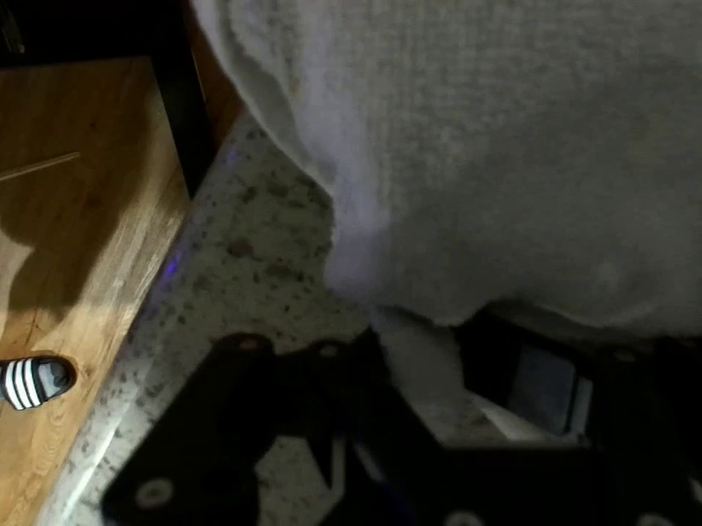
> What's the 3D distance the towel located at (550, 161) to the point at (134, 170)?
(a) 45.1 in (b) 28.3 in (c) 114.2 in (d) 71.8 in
a
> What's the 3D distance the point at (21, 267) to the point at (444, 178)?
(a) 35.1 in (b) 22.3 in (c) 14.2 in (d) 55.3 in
d
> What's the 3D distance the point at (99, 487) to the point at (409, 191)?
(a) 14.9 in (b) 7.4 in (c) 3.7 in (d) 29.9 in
b
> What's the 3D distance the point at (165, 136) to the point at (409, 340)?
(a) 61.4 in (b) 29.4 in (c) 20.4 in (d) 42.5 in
d
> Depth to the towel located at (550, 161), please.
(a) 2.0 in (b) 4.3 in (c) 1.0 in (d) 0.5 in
b
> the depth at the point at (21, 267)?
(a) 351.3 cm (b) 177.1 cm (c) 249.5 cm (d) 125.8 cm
d
